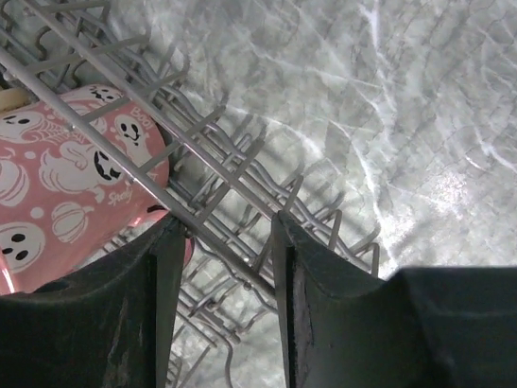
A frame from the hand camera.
1. Relative to the pale pink cup at x=31, y=198, does the gripper go away from or toward it when sliding slightly right in the camera's view?
away from
2. In the picture, is moving to the rack at x=48, y=42 from the centre a move towards or away from the right edge?
away from
